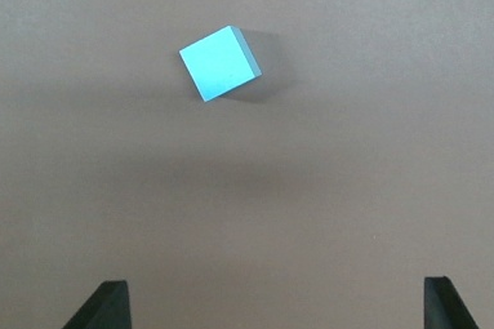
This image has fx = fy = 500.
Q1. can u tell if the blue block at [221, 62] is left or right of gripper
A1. Easy: left.

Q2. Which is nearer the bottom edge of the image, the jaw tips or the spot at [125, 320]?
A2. The spot at [125, 320] is closer to the bottom edge than the jaw tips.

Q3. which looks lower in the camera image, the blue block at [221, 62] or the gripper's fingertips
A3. The gripper's fingertips are lower in the camera image.

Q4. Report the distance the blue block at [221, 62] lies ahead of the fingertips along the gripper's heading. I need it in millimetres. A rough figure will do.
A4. 355 millimetres.

